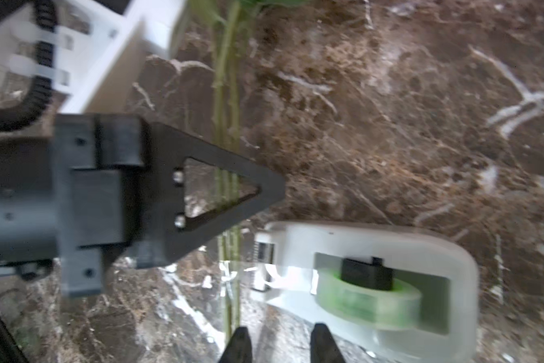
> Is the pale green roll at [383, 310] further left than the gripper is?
no
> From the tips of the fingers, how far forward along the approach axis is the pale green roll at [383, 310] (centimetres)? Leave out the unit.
2.0
